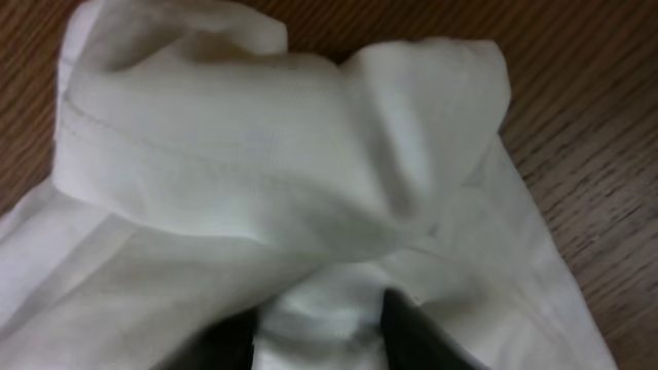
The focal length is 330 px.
Q1. The gripper should point straight at the fabric at pixel (x=278, y=144). How far must it move in each in-plane direction in cm?
A1. Left by 1.0 centimetres, then up by 4.9 centimetres.

